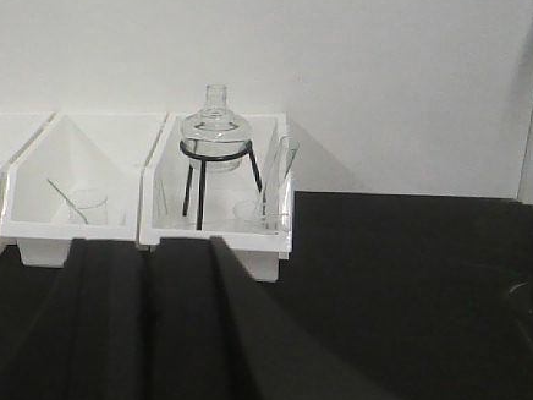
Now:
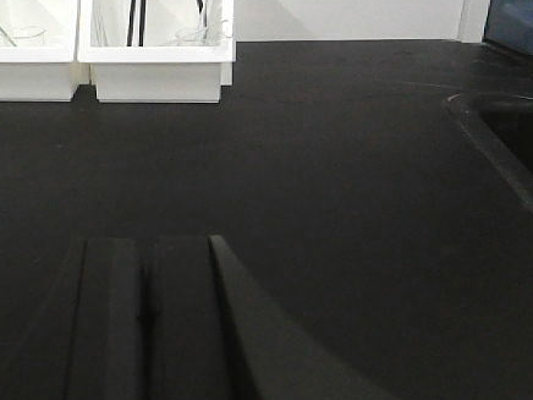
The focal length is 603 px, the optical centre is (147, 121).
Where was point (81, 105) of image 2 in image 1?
hidden
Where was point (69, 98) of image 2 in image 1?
hidden
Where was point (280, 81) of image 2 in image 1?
[336, 252]
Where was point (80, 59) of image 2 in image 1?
[141, 240]
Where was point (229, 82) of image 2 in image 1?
[285, 255]
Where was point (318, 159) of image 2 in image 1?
[378, 372]
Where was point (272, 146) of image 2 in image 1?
[331, 349]
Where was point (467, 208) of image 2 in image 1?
out of view
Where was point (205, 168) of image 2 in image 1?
hidden
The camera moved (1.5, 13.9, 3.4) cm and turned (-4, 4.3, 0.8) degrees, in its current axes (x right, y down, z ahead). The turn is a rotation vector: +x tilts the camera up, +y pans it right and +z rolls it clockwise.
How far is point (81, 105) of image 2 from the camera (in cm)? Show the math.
Same point in image 1: hidden, so can't triangulate
Depth ~ 61.8 cm
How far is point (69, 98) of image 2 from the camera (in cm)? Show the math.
Same point in image 1: hidden, so can't triangulate
Depth ~ 63.0 cm
